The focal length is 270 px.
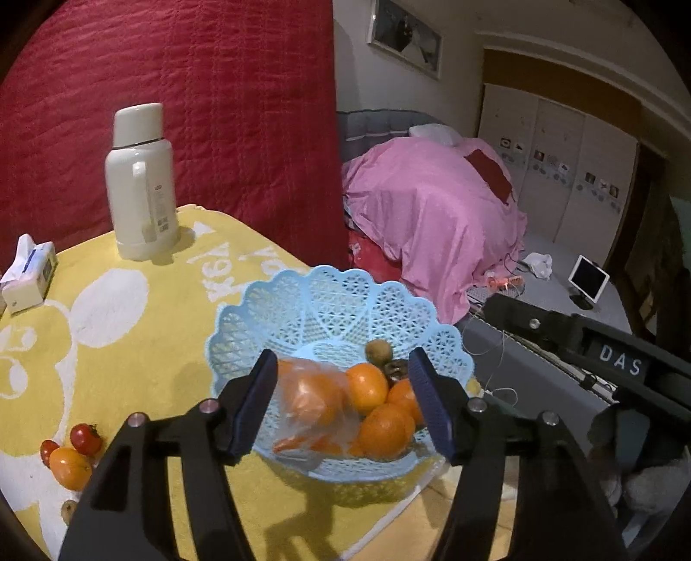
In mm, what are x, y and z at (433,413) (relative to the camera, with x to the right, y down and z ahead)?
(31, 44, 80)

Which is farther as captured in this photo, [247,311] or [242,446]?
[247,311]

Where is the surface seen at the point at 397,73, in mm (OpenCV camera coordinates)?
(445, -1749, 1641)

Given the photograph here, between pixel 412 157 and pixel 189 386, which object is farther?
pixel 412 157

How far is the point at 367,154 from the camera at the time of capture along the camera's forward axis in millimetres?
1416

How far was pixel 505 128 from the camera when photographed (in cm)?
263.1

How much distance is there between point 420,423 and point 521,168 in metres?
3.76

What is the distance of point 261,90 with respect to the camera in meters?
0.82

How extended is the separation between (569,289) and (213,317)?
1.74 m

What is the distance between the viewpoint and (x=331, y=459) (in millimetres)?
150

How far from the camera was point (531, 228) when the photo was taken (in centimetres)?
279.3

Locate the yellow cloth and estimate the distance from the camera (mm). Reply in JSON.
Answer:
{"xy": [130, 367], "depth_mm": 194}

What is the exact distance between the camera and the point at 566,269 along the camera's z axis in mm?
1449

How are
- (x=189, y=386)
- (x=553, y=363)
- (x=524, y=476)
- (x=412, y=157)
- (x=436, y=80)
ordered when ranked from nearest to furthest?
(x=524, y=476) → (x=189, y=386) → (x=553, y=363) → (x=412, y=157) → (x=436, y=80)

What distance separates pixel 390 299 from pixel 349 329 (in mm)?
55

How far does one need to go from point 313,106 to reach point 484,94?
10.868 feet

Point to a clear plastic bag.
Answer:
(309, 401)

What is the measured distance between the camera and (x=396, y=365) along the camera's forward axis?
232 millimetres

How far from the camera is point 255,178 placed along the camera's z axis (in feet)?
3.06
